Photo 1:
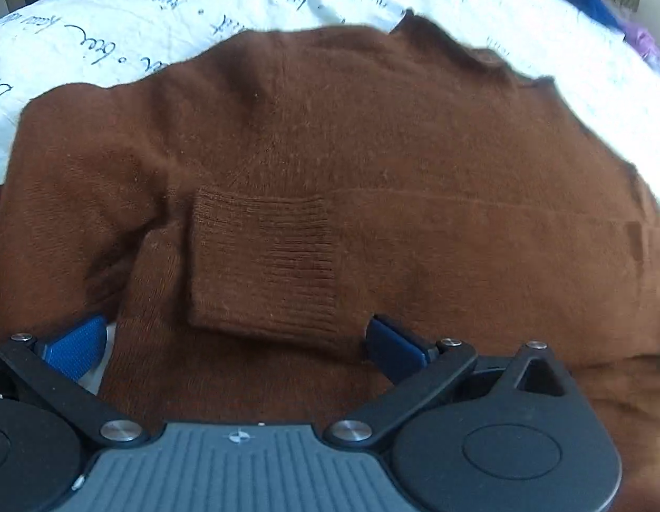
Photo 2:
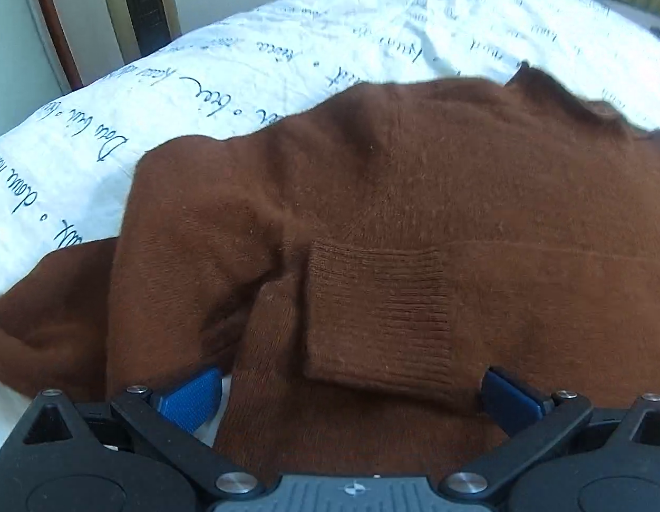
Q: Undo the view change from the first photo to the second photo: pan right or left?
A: right
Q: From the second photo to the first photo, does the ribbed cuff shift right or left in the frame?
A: left
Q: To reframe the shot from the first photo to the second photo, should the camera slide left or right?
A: left
